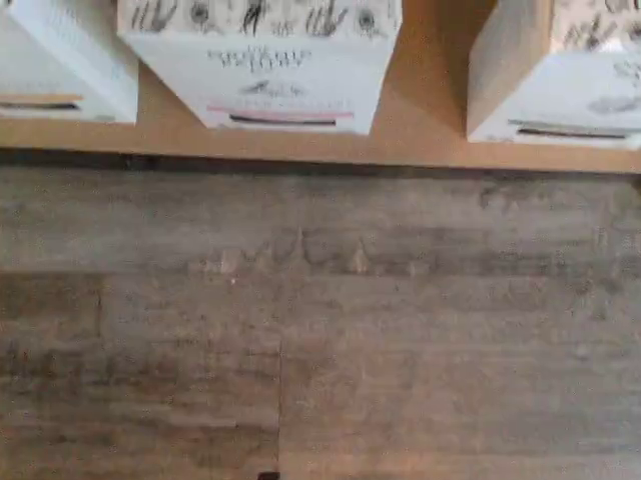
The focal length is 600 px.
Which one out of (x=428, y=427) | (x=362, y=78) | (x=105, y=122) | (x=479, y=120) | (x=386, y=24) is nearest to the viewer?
(x=386, y=24)

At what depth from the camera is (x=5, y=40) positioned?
293mm

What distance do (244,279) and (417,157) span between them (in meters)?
0.176

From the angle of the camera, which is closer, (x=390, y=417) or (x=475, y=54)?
(x=475, y=54)

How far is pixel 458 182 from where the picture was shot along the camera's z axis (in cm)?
51.2

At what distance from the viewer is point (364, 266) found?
1.666 ft

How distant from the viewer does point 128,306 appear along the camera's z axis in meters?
0.506

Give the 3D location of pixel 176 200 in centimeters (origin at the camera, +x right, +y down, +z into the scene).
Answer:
(-12.9, -4.3, 51.1)

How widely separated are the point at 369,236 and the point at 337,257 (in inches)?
1.28

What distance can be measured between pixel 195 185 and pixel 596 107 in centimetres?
31.5

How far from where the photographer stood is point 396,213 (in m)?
0.511

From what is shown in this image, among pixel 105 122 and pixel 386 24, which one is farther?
pixel 105 122

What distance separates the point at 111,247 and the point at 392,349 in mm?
250

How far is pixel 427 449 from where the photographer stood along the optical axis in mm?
498

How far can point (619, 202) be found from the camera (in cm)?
51.1

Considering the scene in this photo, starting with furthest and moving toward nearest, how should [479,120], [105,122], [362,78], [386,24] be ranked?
1. [105,122]
2. [479,120]
3. [362,78]
4. [386,24]

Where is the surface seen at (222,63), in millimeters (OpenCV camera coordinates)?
(-51, -90, 290)

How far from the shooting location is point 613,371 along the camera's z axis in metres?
0.502

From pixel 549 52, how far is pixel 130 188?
364mm

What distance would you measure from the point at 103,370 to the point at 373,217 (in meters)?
0.258

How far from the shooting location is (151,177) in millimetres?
511

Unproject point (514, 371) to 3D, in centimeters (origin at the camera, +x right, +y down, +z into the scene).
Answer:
(15.3, 10.0, 50.2)
